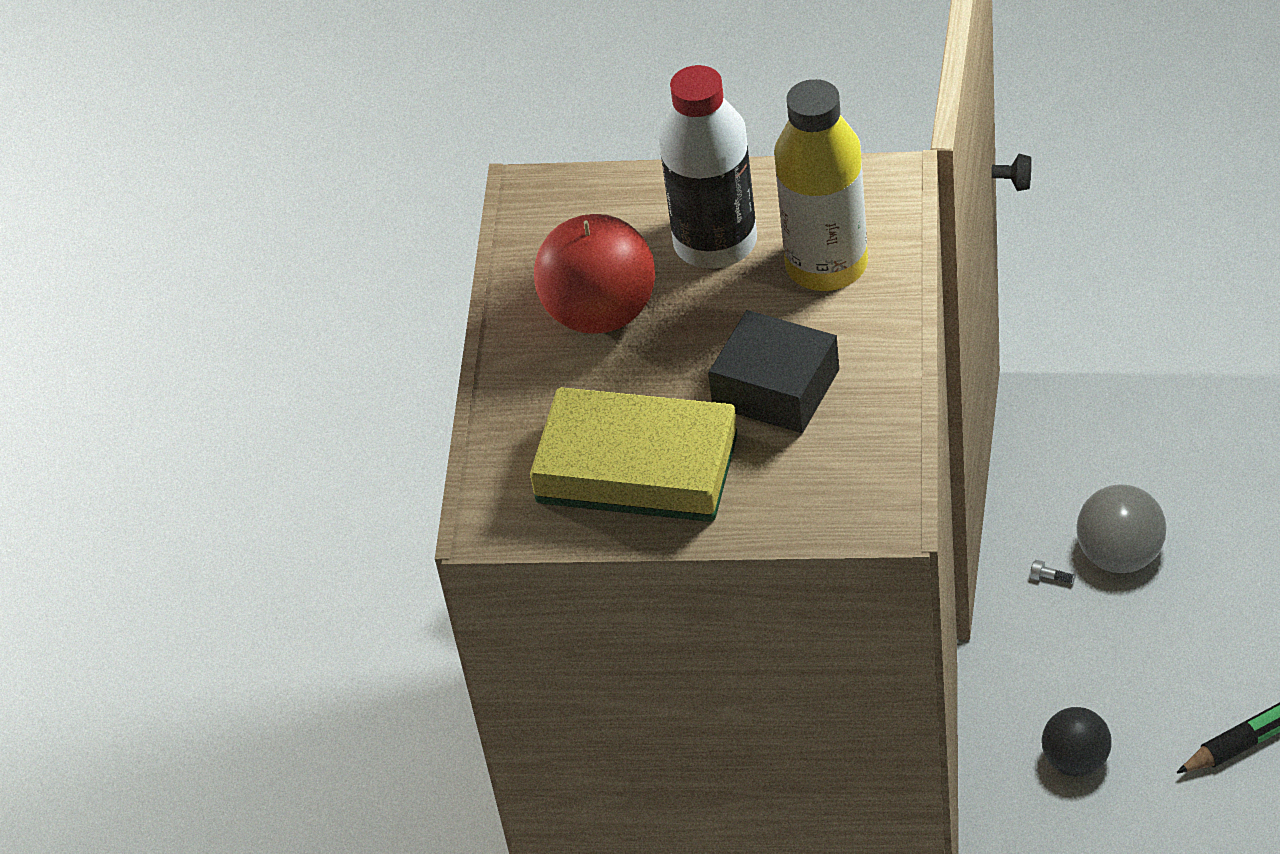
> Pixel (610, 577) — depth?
1.66 m.
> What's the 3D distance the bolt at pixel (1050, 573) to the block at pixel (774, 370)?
0.61 m.
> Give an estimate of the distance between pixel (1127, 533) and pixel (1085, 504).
0.04 m.
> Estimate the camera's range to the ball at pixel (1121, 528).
2.20 m.
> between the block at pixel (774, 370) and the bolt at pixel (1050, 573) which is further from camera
The bolt.
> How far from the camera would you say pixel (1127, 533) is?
2.20 m.
